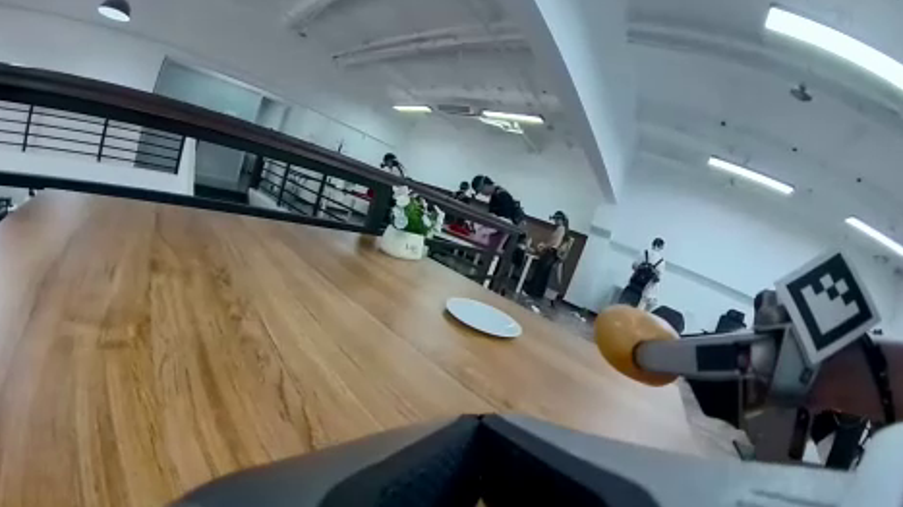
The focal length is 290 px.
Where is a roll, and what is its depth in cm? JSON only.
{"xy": [629, 341], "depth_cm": 22.7}
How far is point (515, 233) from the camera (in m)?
2.164
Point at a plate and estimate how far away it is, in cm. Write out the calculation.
Position in the image: (484, 318)
Endpoints: (448, 303), (520, 335)
Size in pixels = sqrt((520 - 448)^2 + (335 - 303)^2) = 79 px
Physical size ≈ 14.9 cm
Distance = focal length * physical size / size in pixels = 290 * 14.9 / 79 = 54.7 cm
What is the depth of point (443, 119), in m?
5.940
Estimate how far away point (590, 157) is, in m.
3.213
